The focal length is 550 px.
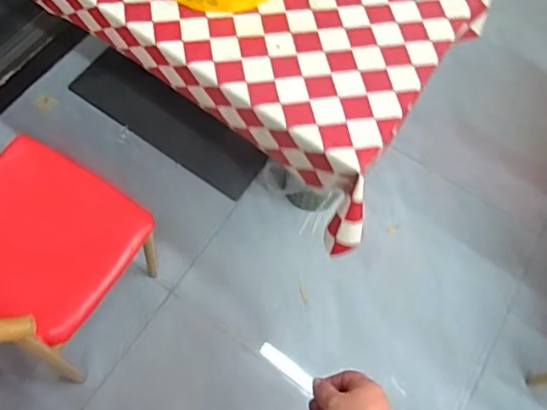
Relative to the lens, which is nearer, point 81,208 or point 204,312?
point 81,208

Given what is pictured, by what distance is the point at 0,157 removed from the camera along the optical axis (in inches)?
47.06

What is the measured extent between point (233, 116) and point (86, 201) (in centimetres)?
41.4

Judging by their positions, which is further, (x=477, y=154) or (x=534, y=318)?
(x=477, y=154)

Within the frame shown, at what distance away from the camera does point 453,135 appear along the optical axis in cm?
187.0

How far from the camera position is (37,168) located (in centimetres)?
119.9

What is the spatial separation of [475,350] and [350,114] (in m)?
0.950

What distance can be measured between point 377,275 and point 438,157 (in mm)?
502

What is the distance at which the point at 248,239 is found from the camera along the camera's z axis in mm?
1612

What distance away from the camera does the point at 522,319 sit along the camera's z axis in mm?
1650

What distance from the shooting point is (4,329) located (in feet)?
2.647

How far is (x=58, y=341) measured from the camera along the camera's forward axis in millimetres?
1076

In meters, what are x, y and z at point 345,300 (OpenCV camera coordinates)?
(0.196, 0.263, 1.627)

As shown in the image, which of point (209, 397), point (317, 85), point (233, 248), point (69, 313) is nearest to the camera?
point (317, 85)

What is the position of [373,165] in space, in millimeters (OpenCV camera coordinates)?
(294, -124, 1688)

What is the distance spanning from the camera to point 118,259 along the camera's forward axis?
1.149 metres

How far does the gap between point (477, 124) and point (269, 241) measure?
2.666 ft

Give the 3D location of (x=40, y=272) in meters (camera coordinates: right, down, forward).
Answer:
(-0.491, 0.141, 1.126)

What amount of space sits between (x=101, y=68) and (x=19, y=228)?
28.58 inches

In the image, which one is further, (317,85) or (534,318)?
(534,318)

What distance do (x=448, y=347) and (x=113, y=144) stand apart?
3.760 feet

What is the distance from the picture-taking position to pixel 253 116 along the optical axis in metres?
0.991

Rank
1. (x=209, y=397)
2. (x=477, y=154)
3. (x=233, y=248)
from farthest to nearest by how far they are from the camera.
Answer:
1. (x=477, y=154)
2. (x=233, y=248)
3. (x=209, y=397)
